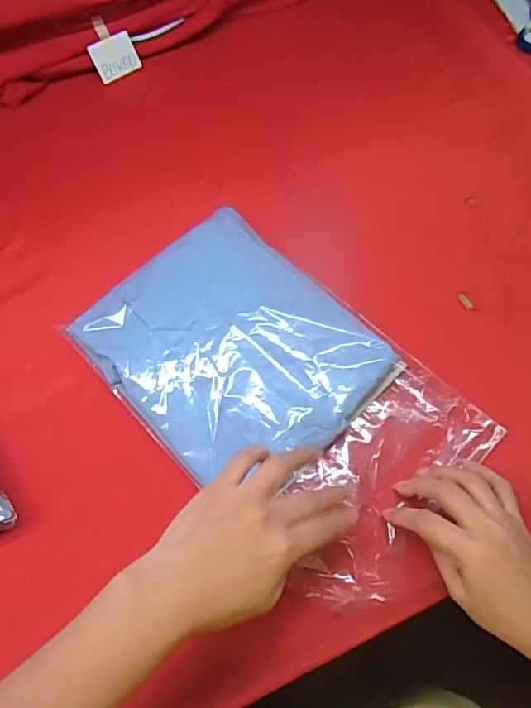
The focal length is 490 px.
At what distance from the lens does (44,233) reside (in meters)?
0.538

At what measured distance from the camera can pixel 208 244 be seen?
0.481m

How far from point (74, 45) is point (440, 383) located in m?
0.574

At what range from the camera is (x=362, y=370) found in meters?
0.433

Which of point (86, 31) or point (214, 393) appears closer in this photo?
point (214, 393)

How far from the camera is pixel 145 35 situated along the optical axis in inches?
24.32

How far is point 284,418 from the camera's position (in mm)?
414

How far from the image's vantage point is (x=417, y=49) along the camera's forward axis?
63.8cm

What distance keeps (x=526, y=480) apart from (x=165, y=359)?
33.8 centimetres

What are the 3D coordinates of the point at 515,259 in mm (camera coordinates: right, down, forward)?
(262, -99, 517)

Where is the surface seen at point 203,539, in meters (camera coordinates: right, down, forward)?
(-0.039, 0.117, 0.310)

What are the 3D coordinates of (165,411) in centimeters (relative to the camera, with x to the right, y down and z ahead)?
(-8.7, 5.0, 42.9)

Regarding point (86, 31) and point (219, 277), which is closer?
point (219, 277)

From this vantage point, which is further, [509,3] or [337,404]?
[509,3]

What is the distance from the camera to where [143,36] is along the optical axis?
2.024ft

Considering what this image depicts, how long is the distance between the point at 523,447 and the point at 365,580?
0.191m

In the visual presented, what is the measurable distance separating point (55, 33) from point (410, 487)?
631 mm

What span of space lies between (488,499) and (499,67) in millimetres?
538

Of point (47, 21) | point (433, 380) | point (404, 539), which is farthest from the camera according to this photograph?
point (47, 21)

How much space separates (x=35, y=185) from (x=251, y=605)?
1.630 ft

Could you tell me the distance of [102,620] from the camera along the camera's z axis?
0.271 metres

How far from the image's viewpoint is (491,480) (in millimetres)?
389

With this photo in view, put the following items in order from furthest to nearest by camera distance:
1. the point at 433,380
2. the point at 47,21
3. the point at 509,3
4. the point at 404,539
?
the point at 509,3 → the point at 47,21 → the point at 433,380 → the point at 404,539
